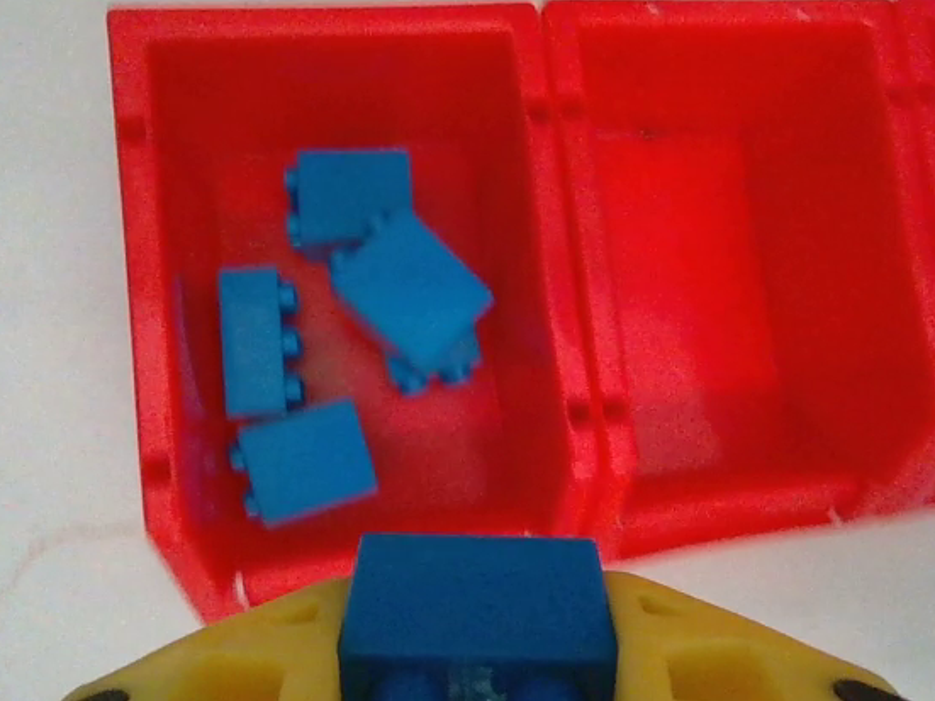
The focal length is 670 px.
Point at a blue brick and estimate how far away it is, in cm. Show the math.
Location: (479, 644)
Opposite edges: (340, 655), (616, 655)
Size in the image = 616 - 340 = 276 px
Physical size ≈ 2.9 cm
Depth = focal length * physical size / size in the image = 670 * 2.9 / 276 = 7.0 cm
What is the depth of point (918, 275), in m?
0.210
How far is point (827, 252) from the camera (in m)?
0.246
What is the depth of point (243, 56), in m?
0.189
